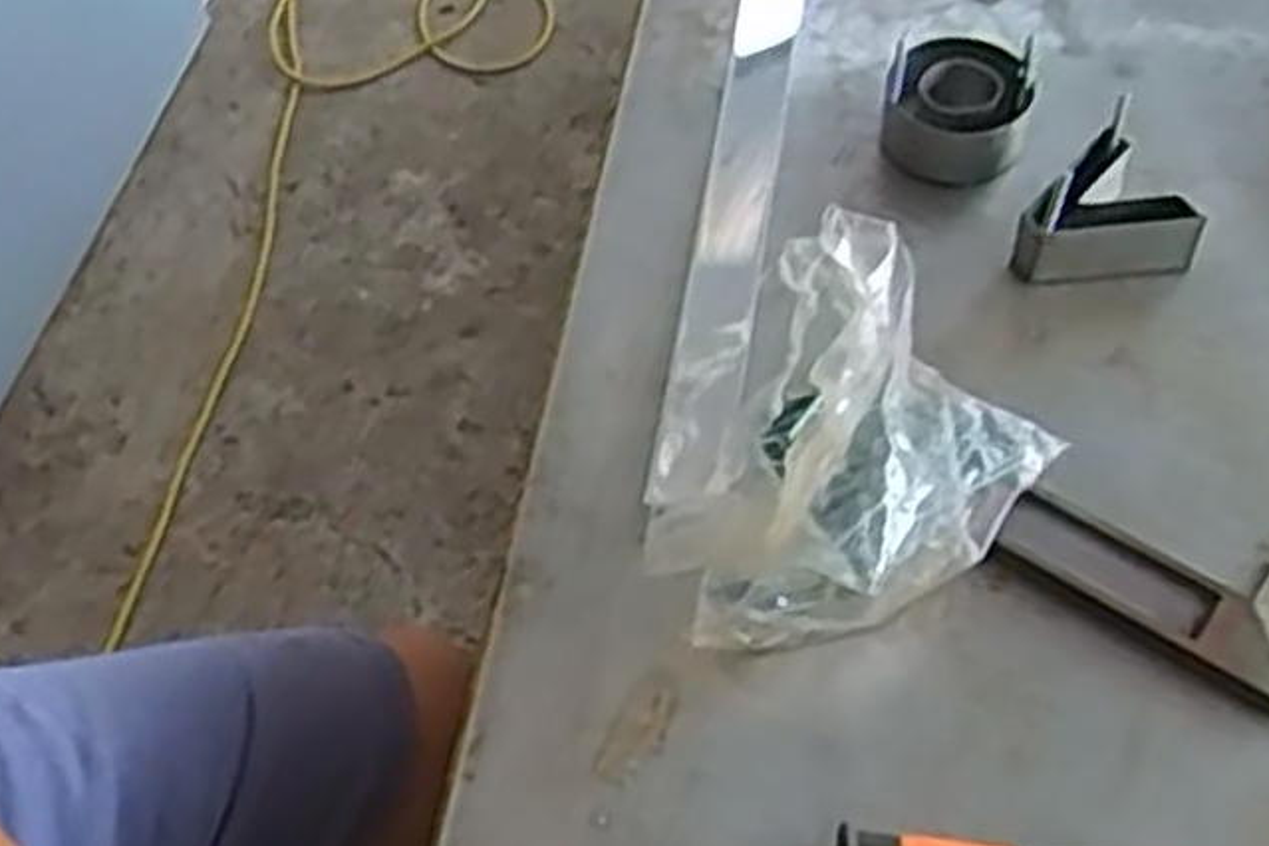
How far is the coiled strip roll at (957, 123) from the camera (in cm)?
60.1
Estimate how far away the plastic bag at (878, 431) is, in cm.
48.5
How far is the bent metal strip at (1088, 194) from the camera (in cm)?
56.5
